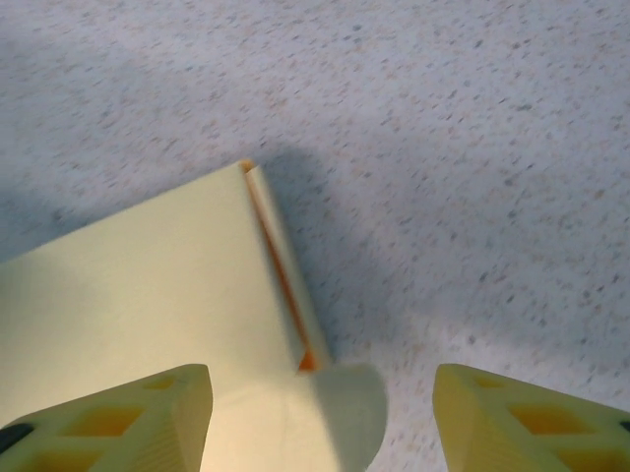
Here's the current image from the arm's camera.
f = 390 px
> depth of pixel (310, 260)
0.210 m
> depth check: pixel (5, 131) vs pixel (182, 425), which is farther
pixel (5, 131)
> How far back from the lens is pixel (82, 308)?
0.176 m
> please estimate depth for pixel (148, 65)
0.254 m
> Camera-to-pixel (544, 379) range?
0.180 m
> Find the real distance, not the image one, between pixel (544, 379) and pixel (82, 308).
0.219 m
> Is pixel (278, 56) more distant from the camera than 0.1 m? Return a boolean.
true
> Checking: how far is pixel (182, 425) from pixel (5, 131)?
0.287 m
